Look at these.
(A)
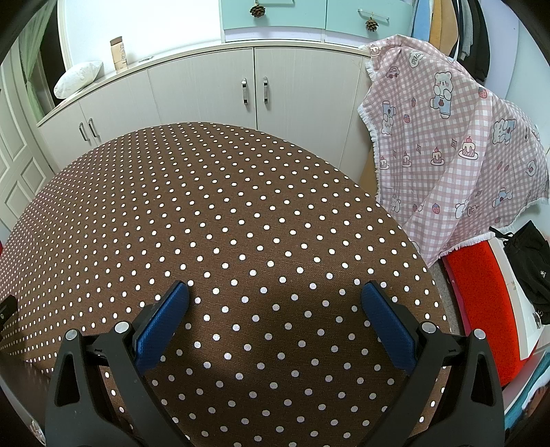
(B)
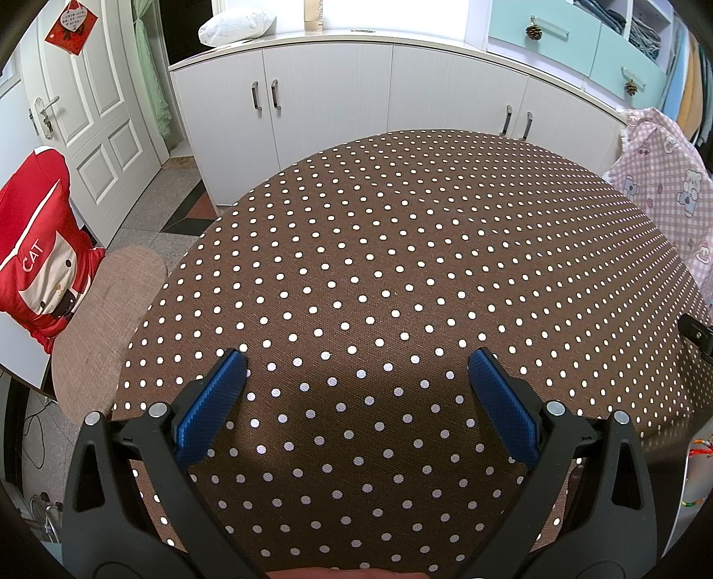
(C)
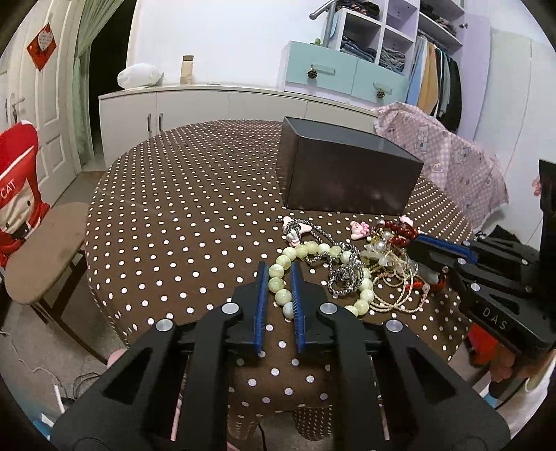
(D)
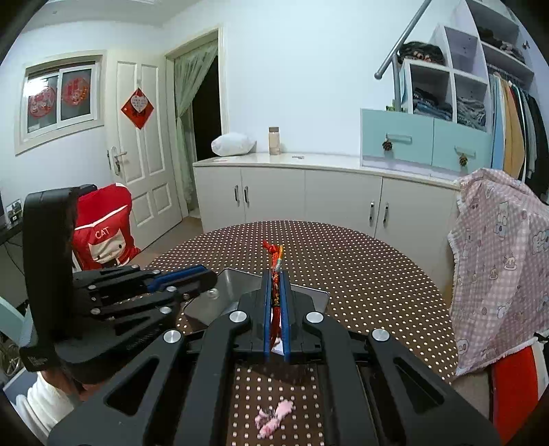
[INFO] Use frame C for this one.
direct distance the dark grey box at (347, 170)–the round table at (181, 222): 0.144 metres.
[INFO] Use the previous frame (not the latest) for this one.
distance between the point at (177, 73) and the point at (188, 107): 0.563 metres.
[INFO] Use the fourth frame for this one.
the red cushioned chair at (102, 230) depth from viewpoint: 0.758 metres.
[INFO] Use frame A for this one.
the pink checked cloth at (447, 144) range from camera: 0.378 metres.
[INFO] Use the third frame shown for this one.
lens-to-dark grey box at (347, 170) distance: 0.177 metres.
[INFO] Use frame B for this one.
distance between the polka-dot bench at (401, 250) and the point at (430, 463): 0.105 metres.
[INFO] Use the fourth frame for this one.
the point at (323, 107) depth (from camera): 1.226 metres.
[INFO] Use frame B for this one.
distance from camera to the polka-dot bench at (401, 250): 0.146 metres.
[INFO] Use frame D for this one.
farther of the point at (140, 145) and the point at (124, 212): The point at (140, 145).
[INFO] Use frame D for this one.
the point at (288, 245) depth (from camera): 0.451 metres.
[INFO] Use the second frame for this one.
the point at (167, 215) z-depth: 1.221 metres.
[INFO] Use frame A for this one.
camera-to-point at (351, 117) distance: 0.716 metres.
